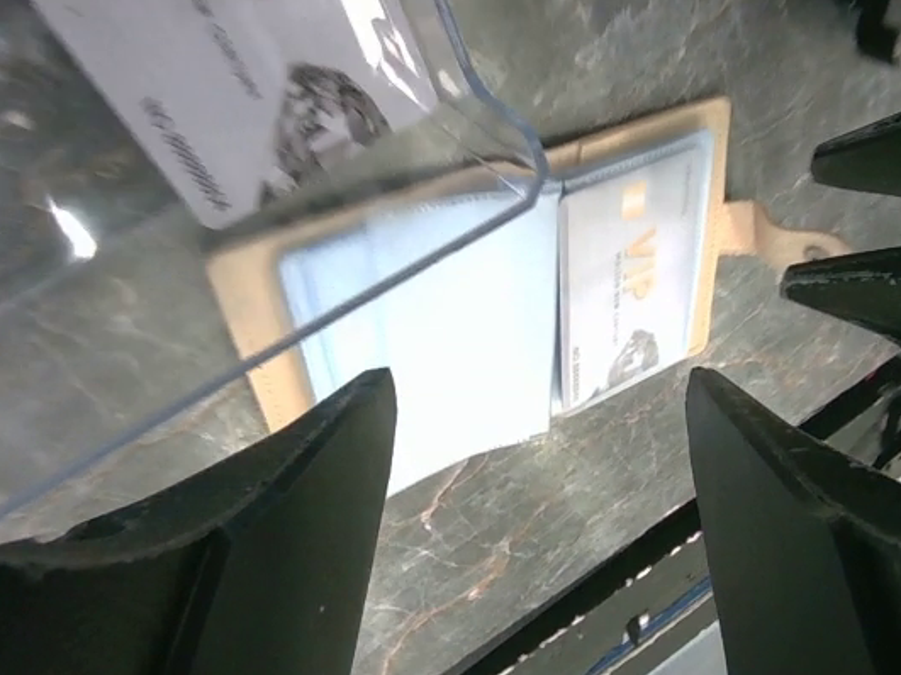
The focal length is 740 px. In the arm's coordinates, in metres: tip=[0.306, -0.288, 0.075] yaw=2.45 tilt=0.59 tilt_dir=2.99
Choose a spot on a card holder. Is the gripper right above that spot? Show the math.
Card holder: pixel (263, 277)
Going straight down, the gripper lands at: (416, 237)
Offset right in the picture ≈ -0.040 m
Offset up in the picture ≈ 0.000 m
Picture right, in the arm's axes = (cos(yaw), sin(yaw)) = (cos(2.45), sin(2.45)) = (-0.770, 0.638)
Picture up, in the arm's axes = (-sin(yaw), cos(yaw)) = (-0.638, -0.770)
Move = offset right × picture right + offset up × picture up = -0.040 × (-0.770, 0.638) + 0.000 × (-0.638, -0.770) = (0.031, -0.026) m
Target = tip + move = (0.306, -0.288) + (0.031, -0.026) = (0.337, -0.314) m
Distance to move = √(0.031² + (-0.026)²) = 0.040 m
Lined up (within 0.02 m)? 0.040 ≥ 0.02, so no
